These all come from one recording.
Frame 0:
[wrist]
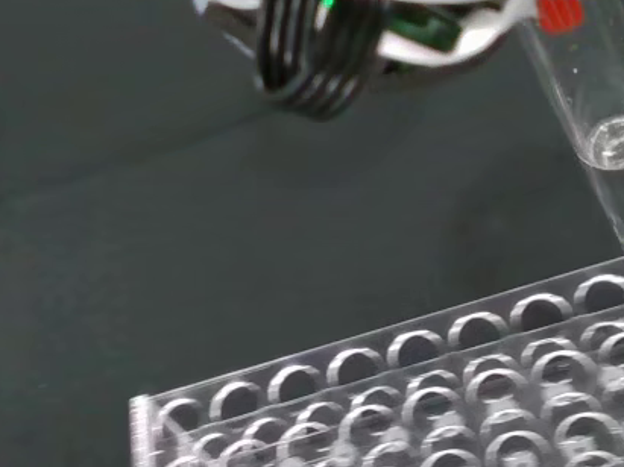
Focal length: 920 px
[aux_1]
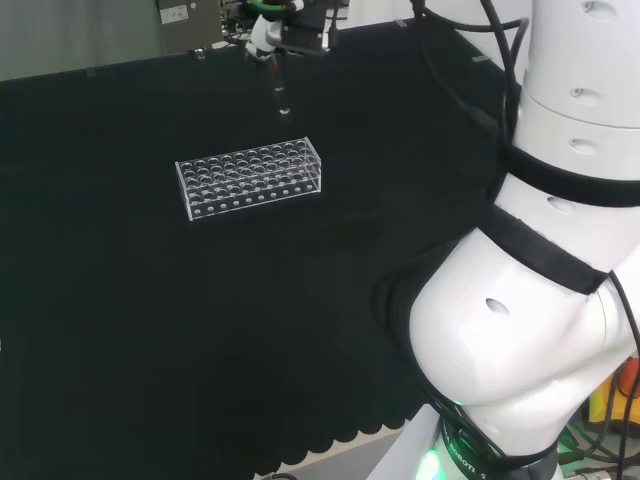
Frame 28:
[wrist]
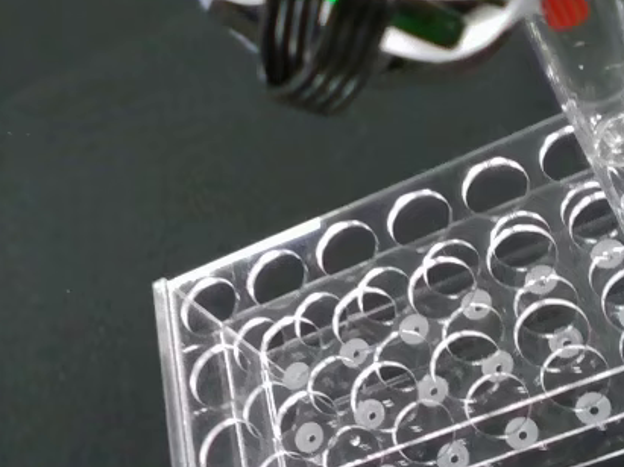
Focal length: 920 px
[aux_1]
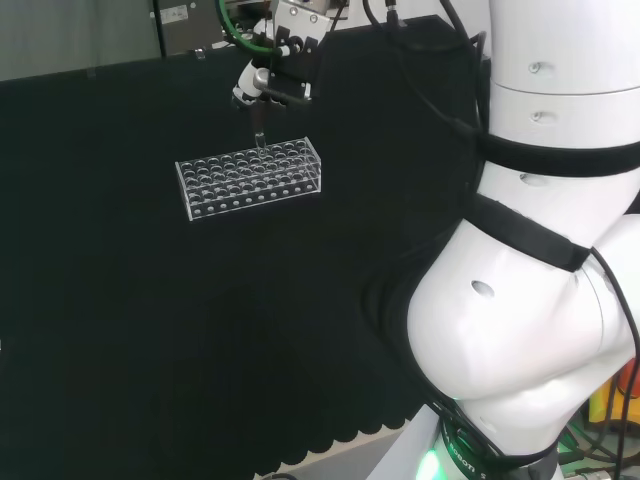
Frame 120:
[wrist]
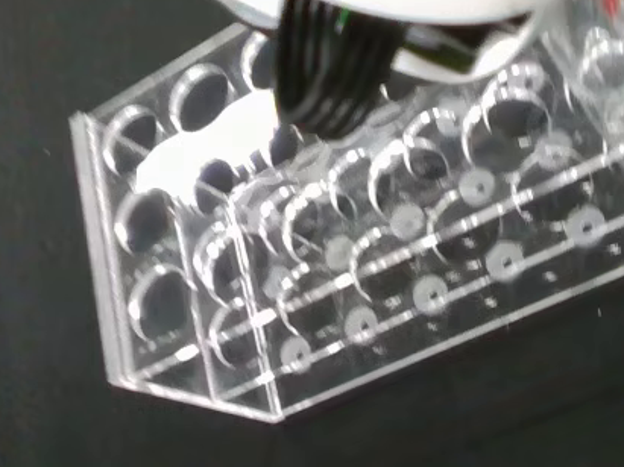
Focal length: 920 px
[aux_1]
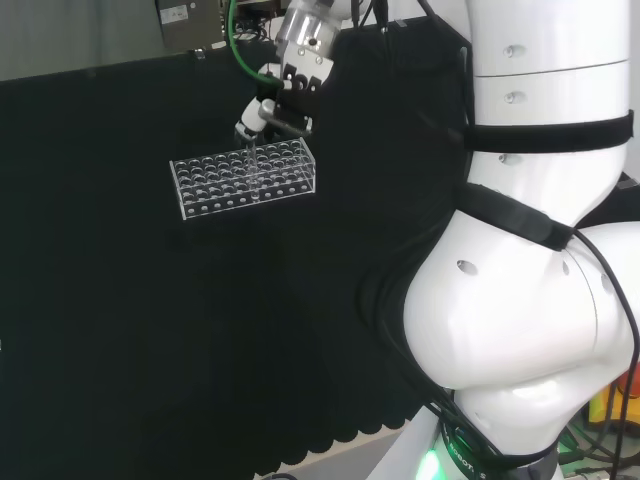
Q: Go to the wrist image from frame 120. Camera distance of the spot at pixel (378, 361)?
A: 27.2 centimetres
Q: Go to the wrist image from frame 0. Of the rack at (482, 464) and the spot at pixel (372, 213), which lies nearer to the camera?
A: the rack at (482, 464)
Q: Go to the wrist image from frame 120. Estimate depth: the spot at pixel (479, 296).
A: 26.0 centimetres
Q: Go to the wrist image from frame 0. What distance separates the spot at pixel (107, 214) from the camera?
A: 52.6 centimetres
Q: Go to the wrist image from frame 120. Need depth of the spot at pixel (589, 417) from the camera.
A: 23.9 centimetres
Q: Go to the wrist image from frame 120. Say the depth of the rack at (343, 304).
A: 27.7 centimetres
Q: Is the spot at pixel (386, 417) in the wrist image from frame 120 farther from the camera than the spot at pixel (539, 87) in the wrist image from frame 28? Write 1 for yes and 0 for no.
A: 0
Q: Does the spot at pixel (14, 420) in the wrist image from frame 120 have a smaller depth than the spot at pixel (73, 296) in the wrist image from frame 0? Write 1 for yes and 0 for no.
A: 1
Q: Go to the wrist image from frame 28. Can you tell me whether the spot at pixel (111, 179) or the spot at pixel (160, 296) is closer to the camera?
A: the spot at pixel (160, 296)
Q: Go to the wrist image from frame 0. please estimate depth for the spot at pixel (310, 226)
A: 47.9 centimetres
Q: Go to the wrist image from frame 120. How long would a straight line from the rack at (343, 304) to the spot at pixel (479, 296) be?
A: 4.1 centimetres
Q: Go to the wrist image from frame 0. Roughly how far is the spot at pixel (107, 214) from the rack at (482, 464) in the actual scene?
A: 26.1 centimetres
